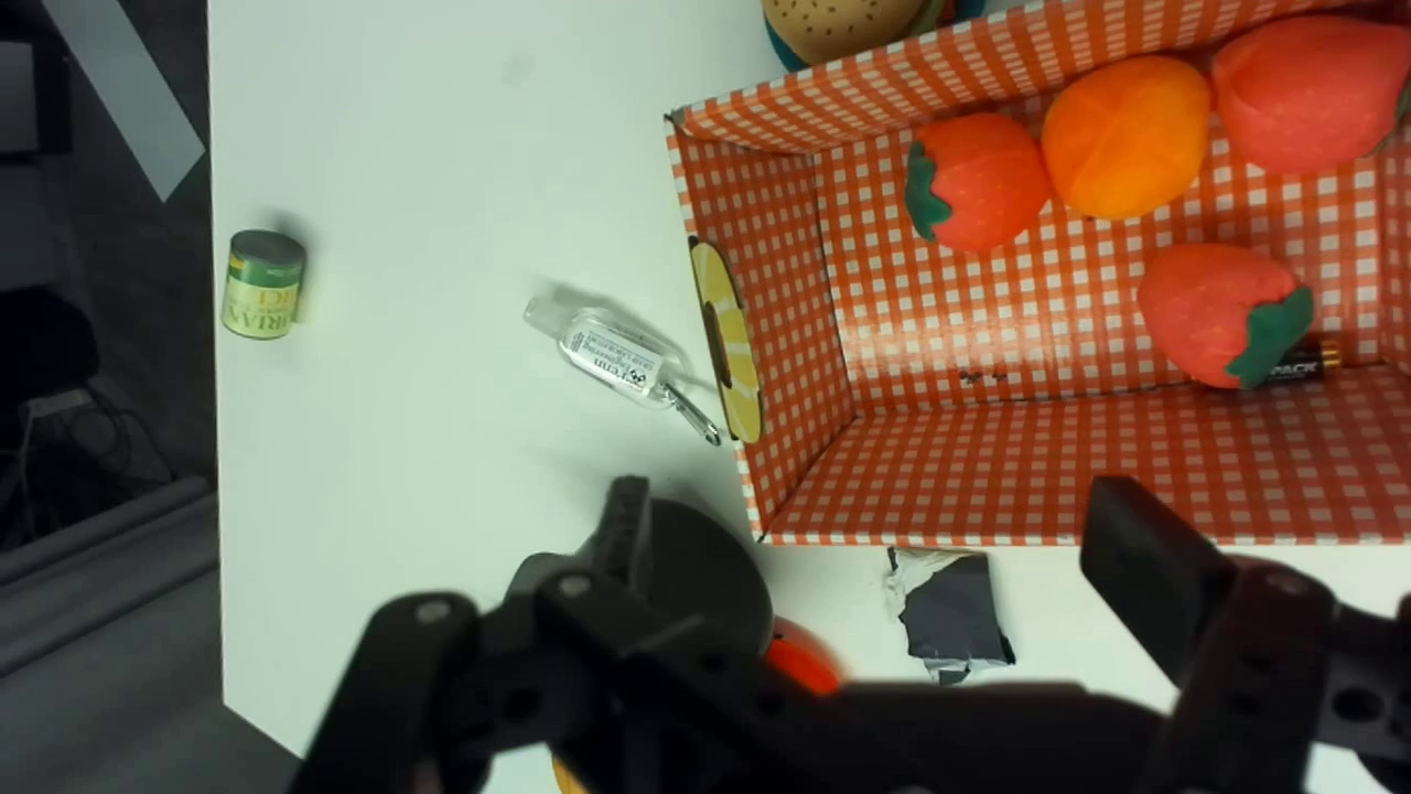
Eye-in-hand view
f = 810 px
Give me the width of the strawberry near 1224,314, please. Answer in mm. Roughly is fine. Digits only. 58
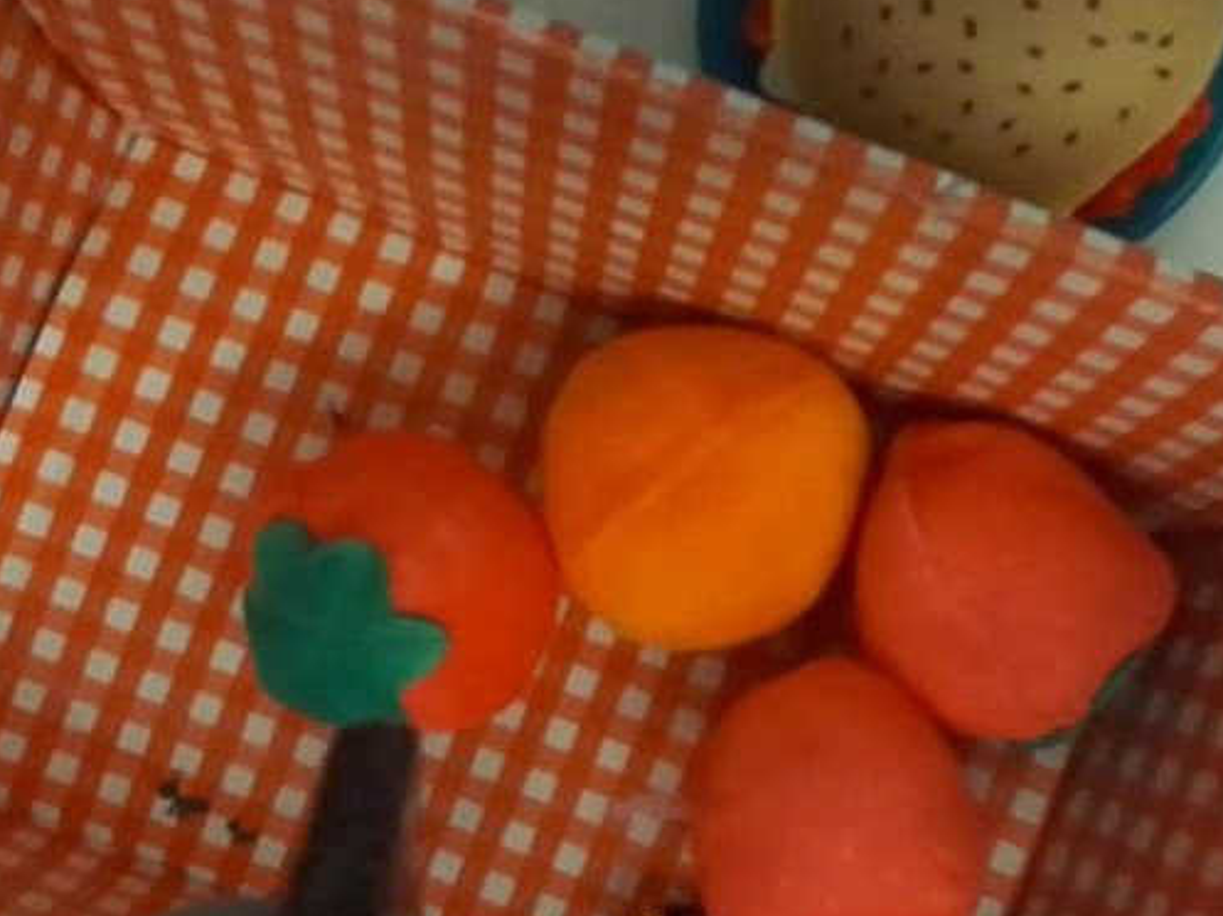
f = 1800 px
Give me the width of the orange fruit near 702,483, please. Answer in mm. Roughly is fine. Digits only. 55
